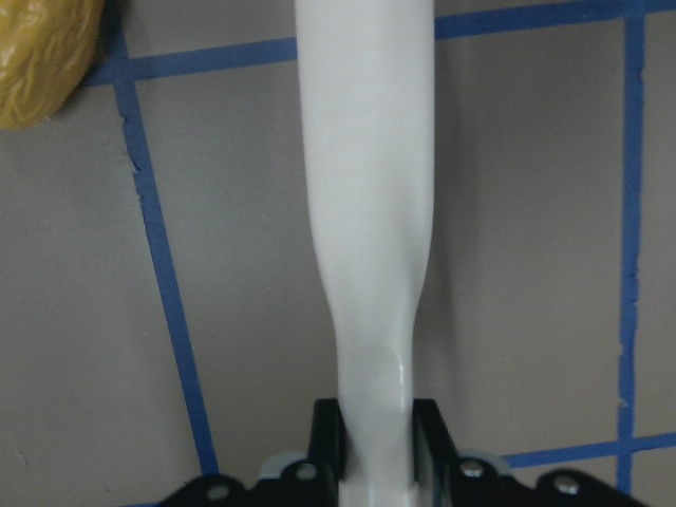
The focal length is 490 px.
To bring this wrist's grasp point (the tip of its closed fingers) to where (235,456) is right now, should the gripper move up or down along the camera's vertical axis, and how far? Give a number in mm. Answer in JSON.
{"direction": "down", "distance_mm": 56}

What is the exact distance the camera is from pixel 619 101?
0.749ft

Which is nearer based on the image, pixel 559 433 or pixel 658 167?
pixel 658 167

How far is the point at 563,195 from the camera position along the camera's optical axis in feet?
0.784

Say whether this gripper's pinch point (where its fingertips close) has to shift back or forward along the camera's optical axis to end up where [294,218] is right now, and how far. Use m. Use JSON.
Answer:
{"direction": "forward", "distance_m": 0.080}

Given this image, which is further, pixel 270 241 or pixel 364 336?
pixel 270 241

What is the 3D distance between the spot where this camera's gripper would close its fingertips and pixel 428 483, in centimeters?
3.4

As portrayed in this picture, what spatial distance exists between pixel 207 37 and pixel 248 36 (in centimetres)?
1.8

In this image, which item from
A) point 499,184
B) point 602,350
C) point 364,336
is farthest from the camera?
point 602,350

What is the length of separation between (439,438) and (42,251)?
0.211m

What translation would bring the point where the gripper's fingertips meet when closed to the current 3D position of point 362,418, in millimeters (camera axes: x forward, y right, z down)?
(-32, -6, -16)

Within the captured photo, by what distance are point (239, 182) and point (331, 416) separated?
130mm

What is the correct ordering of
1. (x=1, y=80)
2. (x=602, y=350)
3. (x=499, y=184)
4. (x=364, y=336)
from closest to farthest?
1. (x=364, y=336)
2. (x=1, y=80)
3. (x=499, y=184)
4. (x=602, y=350)

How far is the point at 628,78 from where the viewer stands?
0.742 ft

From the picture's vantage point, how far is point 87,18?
0.194 m

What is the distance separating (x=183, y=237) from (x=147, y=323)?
51 mm

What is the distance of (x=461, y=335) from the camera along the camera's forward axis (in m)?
0.257

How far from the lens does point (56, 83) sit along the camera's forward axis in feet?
0.662

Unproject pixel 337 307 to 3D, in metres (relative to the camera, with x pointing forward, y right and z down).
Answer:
(0.120, -0.002, 0.014)

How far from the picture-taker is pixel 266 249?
0.243m

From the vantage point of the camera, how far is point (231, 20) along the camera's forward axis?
0.216m

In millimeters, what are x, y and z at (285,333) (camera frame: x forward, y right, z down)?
(255, -31, 43)

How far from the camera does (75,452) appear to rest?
0.886 feet

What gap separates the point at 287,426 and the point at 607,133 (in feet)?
0.728

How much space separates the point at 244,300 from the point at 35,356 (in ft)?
0.375

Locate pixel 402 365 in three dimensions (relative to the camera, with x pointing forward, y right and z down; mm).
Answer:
(123, 15, 29)
